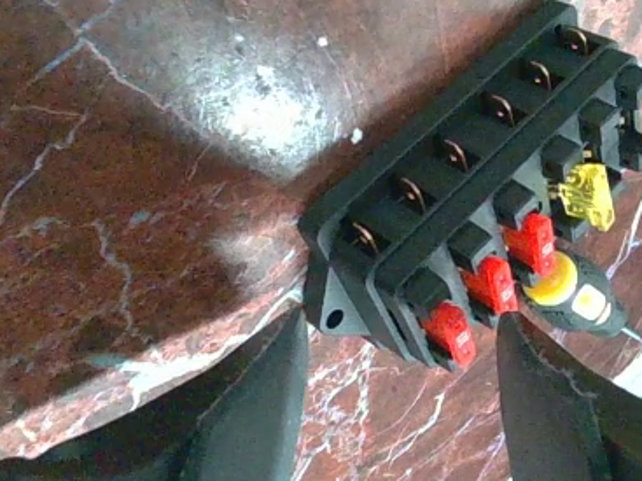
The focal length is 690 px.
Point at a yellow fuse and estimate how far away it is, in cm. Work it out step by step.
Pixel: (586, 196)
Edges: (564, 203), (610, 193)
Apparent size = √((610 − 564)² + (203 − 193)²) = 47 px
Physical size ≈ 1.2 cm
Distance = focal length × physical size / apparent size = 690 × 1.2 / 47 = 17.6 cm
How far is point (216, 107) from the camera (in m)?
0.13
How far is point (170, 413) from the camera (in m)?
0.09
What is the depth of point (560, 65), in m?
0.17
